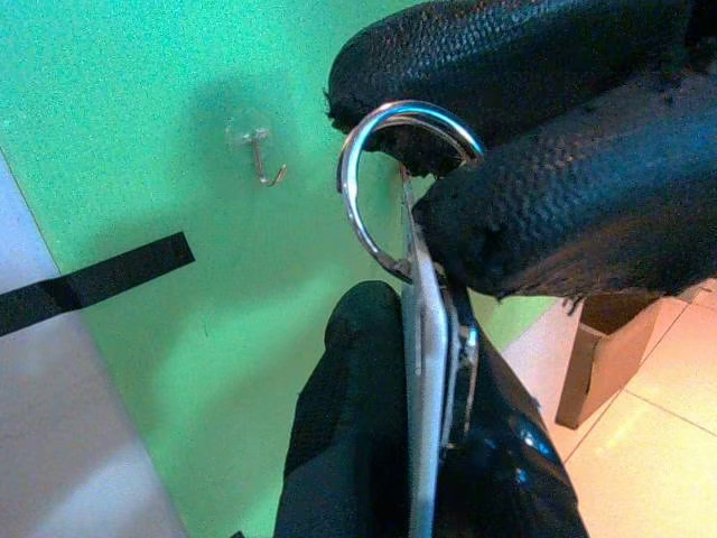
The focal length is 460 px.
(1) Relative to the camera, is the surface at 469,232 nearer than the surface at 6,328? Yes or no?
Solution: yes
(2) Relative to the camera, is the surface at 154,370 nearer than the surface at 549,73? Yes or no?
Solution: no
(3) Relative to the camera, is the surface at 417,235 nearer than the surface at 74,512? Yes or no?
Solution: yes
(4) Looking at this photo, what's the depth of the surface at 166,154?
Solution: roughly 0.207 m
